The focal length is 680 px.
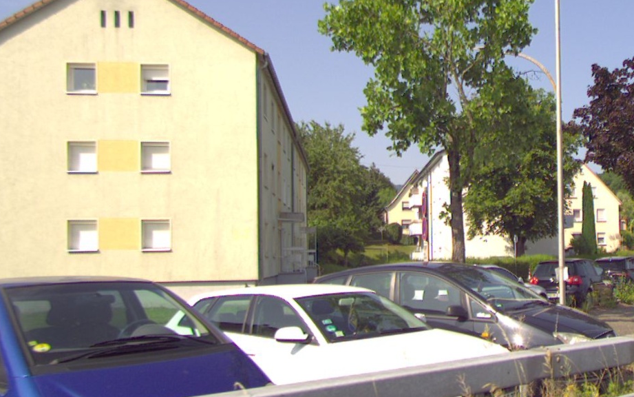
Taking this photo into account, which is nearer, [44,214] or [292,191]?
[44,214]

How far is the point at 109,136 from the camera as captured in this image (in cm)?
2497

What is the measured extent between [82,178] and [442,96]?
15605 mm

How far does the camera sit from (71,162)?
2520 cm

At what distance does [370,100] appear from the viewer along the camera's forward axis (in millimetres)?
11959

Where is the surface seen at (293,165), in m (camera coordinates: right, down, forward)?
(-1.31, -1.97, 43.52)

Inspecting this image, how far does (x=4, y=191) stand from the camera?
983 inches

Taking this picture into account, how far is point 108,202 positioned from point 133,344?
2088 cm

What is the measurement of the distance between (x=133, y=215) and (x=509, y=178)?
26.5m

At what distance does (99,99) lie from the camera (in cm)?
2509

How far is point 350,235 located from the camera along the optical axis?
6180cm

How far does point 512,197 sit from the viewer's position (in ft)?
138

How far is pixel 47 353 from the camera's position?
5219mm

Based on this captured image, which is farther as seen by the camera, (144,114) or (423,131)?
(144,114)

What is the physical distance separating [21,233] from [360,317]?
20.0m

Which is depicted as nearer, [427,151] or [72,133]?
[427,151]

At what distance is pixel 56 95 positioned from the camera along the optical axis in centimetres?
2515

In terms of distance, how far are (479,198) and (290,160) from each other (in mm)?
12279

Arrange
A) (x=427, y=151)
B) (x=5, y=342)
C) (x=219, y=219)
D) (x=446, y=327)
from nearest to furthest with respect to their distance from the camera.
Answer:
1. (x=5, y=342)
2. (x=446, y=327)
3. (x=427, y=151)
4. (x=219, y=219)

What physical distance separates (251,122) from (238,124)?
1.48 feet

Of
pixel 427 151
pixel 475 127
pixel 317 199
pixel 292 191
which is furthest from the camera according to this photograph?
pixel 317 199

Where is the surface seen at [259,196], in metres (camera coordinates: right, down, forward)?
(-1.94, -0.06, 24.90)

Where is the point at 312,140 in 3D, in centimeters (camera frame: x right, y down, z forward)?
(-14, -519, 6586)
